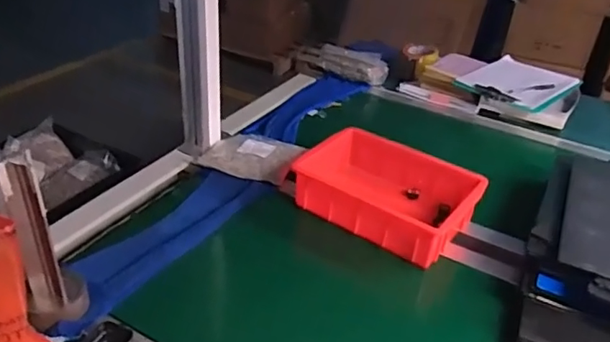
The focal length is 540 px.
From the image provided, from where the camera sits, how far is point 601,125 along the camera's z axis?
130.9 centimetres

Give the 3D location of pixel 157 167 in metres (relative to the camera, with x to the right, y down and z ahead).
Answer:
(-0.287, -0.008, 1.039)

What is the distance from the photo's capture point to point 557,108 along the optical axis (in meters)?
1.287

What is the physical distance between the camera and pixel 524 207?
1066 millimetres

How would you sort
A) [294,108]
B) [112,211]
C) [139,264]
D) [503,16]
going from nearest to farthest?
[139,264]
[112,211]
[294,108]
[503,16]

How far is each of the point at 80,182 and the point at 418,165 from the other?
29.44 inches

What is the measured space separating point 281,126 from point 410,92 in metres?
0.382

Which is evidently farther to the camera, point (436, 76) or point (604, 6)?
point (604, 6)

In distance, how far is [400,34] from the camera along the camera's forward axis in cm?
258.4

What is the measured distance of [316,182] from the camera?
924 mm

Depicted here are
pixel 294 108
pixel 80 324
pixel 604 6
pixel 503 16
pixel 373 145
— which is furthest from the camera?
pixel 503 16

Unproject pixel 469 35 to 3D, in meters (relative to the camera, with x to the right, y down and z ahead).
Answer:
(0.770, -0.636, 2.578)

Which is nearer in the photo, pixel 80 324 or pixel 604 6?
pixel 80 324

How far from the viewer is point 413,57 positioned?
1427 mm

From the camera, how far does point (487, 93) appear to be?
1277 millimetres

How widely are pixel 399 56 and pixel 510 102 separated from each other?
0.304 meters

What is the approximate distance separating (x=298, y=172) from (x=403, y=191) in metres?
0.221

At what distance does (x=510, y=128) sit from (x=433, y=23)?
1.350 meters

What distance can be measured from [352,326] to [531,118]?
64.6cm

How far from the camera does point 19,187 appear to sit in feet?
2.025

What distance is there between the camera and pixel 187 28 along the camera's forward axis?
974 millimetres

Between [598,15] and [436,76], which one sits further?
[598,15]

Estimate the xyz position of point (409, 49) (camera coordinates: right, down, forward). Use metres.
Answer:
(0.281, -0.326, 1.473)
